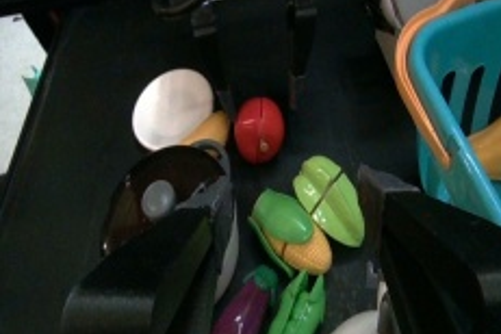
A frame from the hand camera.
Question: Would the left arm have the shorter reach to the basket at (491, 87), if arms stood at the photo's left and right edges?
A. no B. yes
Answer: A.

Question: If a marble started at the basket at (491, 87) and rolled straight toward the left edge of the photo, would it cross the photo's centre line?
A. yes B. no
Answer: A.

